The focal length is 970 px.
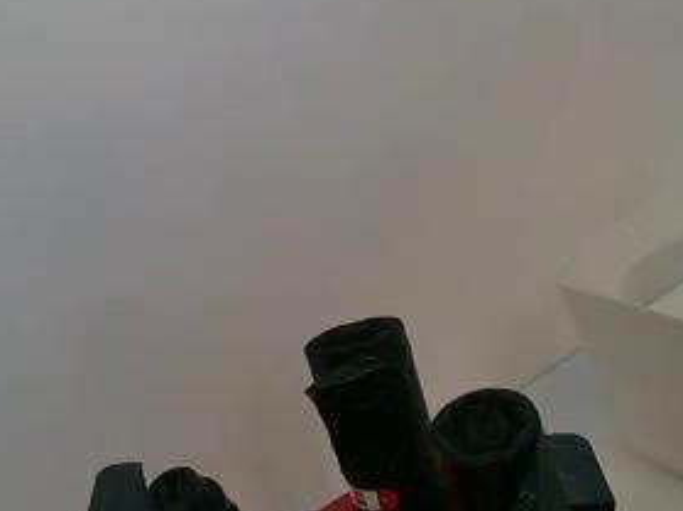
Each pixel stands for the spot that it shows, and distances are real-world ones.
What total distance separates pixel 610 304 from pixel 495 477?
201mm

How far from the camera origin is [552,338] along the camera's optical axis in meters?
0.67

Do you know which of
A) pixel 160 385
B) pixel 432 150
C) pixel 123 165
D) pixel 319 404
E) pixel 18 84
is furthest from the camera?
pixel 432 150

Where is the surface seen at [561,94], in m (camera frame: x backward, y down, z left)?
(-0.636, -0.107, -0.145)

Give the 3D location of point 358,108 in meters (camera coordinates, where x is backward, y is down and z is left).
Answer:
(-0.568, -0.088, -0.010)

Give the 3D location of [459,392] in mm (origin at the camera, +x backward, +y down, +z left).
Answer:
(-641, 88, -76)

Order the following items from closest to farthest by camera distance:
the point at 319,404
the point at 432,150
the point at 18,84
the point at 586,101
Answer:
the point at 319,404, the point at 18,84, the point at 432,150, the point at 586,101

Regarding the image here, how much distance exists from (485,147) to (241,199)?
0.555 feet

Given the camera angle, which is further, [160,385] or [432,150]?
[432,150]

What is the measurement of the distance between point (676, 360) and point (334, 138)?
222mm

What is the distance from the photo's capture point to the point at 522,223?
64.1cm

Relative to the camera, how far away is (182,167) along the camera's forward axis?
52.5cm

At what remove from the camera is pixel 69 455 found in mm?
524

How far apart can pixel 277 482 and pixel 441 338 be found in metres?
0.14

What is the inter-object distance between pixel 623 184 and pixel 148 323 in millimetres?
344

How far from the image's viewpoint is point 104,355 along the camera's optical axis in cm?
52.3

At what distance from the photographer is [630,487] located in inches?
21.33

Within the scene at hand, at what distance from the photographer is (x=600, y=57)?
646 mm

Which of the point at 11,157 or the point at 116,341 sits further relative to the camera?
the point at 116,341

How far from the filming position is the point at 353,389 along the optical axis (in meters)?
0.43

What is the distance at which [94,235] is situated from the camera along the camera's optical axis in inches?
20.02

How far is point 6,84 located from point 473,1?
0.941 feet

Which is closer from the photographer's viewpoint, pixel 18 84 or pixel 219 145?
pixel 18 84
